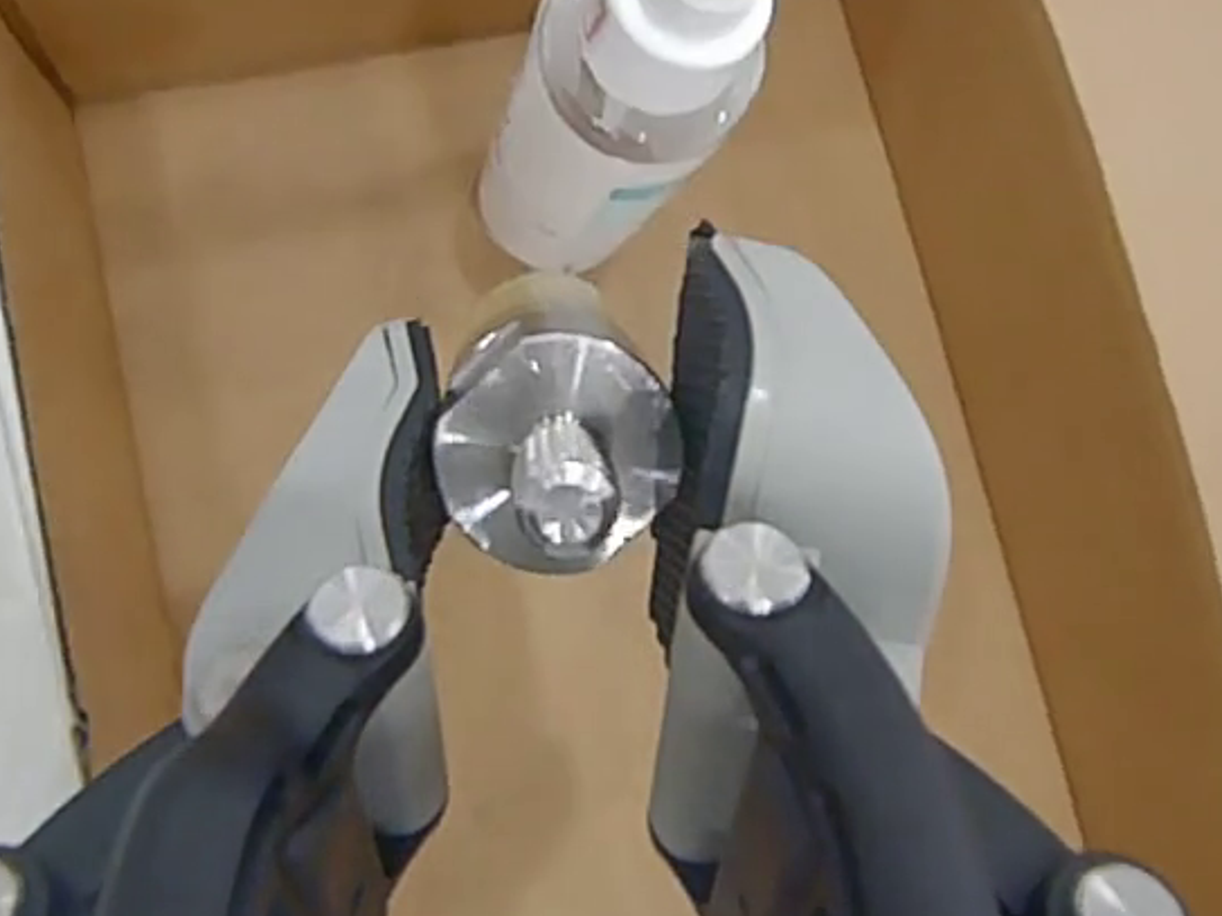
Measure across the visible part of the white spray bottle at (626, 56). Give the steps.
Real size ≈ 3.9 cm
Edge pixels: (533, 25), (752, 99)
Size in pixels = sqrt((752 - 533)^2 + (99 - 25)^2) = 231 px
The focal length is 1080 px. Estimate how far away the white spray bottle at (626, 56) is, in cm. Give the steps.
Distance = focal length * real size / size in pixels = 1080 * 3.9 / 231 = 18.2 cm
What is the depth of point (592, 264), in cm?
25.9
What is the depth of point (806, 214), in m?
0.28
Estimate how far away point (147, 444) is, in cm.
24.3
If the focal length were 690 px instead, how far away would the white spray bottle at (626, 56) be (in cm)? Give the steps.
Distance = focal length * real size / size in pixels = 690 * 3.9 / 231 = 11.6 cm
